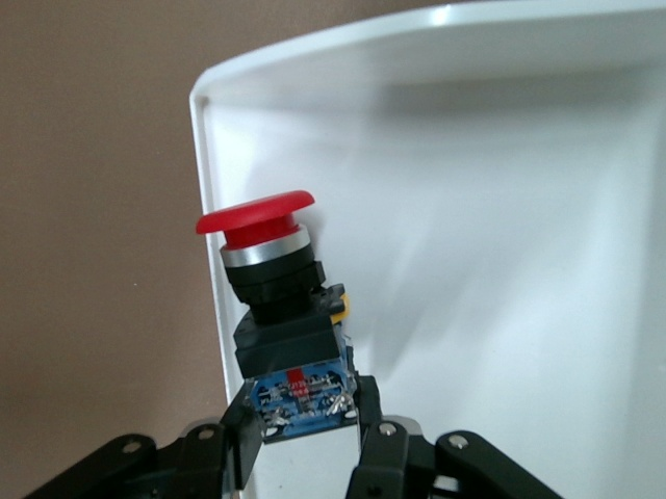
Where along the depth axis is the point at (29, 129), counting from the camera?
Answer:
Around 29.6 centimetres.
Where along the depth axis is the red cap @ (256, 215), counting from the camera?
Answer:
Around 12.1 centimetres.
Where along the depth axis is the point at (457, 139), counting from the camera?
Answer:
Around 19.8 centimetres.
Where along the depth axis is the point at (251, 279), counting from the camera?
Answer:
Around 12.4 centimetres.
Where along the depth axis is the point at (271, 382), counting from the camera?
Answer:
Around 12.8 centimetres.
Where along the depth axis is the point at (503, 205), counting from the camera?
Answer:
Around 20.9 centimetres.
